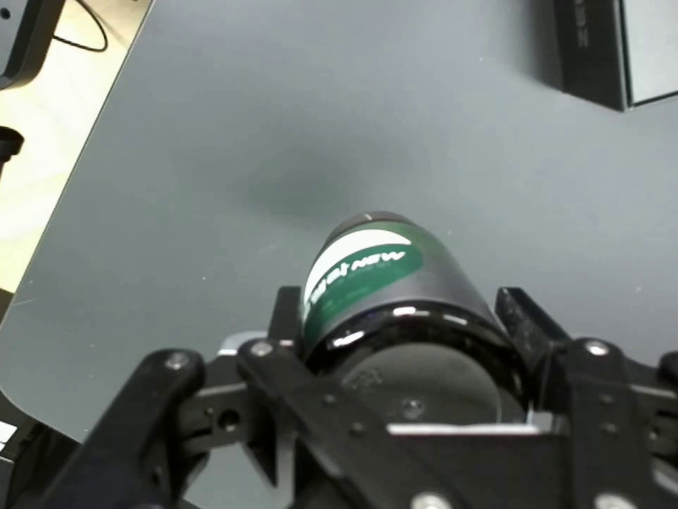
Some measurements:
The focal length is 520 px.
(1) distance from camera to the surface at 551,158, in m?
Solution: 0.330 meters or so.
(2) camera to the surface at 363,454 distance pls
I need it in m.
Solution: Maybe 0.081 meters.
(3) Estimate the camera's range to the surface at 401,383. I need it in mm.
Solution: Roughly 143 millimeters from the viewpoint.
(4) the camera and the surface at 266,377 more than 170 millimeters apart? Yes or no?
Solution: no
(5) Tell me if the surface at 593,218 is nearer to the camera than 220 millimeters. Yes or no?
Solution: no
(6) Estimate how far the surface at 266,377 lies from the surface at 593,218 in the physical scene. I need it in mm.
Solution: Best guess: 301 millimeters.
